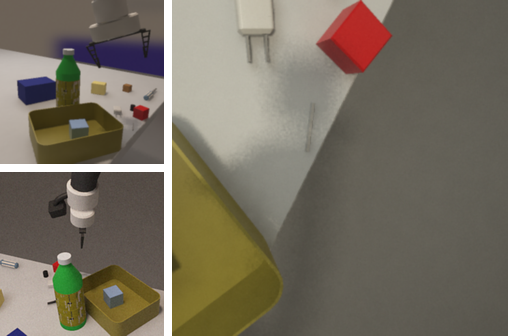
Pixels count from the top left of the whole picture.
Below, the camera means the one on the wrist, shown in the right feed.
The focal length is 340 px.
Q1. Now determine: the point at (x=380, y=60) or the plug @ (x=254, y=22), which is farther from the camera?
A1. point at (x=380, y=60)

Q2. the camera and the cube @ (x=354, y=38) less than 0.55 meters apart?
A2. Yes

Q3. Which is nearer to the camera, would you say: the bin @ (x=174, y=215) or the point at (x=442, y=29)?
A3. bin @ (x=174, y=215)

Q4. Which is nearer to us in this shot, the point at (x=275, y=123) or the point at (x=474, y=159)?
A4. point at (x=275, y=123)

Q5. What is the depth value of the point at (x=249, y=265) in meters? Digits only.
A5. 0.268

Q6. I want to know how far the bin @ (x=174, y=215) is from the plug @ (x=254, y=22). Answer in meters. Digits only.
A6. 0.147

Q7. Which one is more distant from the lens: the point at (x=410, y=327) or the point at (x=320, y=290)?
A7. point at (x=410, y=327)

